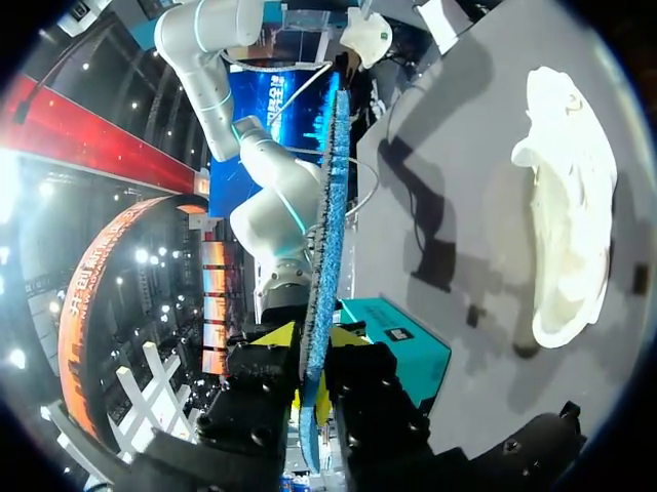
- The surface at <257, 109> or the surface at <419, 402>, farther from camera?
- the surface at <257, 109>
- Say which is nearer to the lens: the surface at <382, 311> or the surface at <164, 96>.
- the surface at <382, 311>
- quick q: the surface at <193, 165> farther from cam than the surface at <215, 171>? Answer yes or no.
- yes
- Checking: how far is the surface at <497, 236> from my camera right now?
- 0.25 meters
